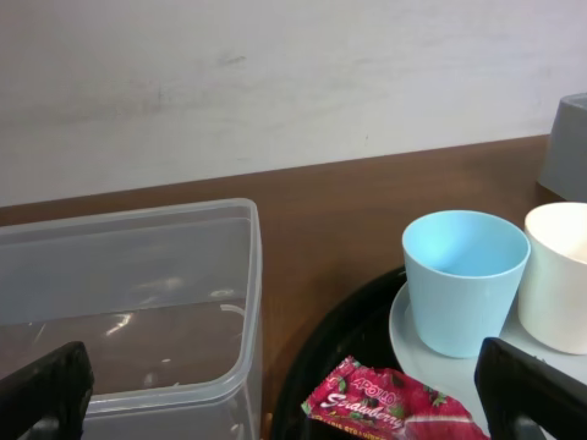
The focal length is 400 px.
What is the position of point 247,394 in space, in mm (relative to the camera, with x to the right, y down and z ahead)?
(-22, 83, 189)

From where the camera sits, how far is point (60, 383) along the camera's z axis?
0.081m

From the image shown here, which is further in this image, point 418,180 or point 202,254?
point 418,180

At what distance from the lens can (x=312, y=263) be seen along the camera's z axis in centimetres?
41.0

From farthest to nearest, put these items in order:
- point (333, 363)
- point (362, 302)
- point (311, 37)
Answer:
point (311, 37), point (362, 302), point (333, 363)

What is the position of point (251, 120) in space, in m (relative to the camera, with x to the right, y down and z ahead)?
(-0.062, -0.147, 0.585)

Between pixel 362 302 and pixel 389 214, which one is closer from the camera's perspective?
pixel 362 302

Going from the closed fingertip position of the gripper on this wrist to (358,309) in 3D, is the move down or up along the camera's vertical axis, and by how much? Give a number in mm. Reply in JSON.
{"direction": "down", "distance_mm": 39}

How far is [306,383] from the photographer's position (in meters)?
0.270

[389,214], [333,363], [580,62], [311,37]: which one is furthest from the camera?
[580,62]

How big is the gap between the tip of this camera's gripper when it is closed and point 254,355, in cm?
12.3

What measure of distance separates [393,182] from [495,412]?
47.2 centimetres

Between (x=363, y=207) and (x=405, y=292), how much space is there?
0.631ft

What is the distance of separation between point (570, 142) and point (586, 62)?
0.736 ft

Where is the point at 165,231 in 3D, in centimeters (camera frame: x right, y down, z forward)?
(-10.8, 1.0, 33.5)

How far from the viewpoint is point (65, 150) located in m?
0.587

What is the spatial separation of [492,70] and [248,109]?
0.354m

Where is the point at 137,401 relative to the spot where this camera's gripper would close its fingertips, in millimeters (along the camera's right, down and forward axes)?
(-67, 47, 79)

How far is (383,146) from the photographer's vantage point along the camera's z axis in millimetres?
618

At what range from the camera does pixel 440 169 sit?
22.14 inches

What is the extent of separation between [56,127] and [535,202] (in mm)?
644

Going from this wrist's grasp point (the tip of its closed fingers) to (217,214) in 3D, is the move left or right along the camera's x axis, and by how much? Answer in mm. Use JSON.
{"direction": "left", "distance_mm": 61}

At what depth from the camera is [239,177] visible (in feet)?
2.021

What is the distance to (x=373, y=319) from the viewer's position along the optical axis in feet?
1.068

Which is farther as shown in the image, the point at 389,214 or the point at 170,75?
the point at 170,75

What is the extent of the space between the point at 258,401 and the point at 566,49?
62.4 centimetres

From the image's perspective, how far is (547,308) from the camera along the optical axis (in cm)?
26.6
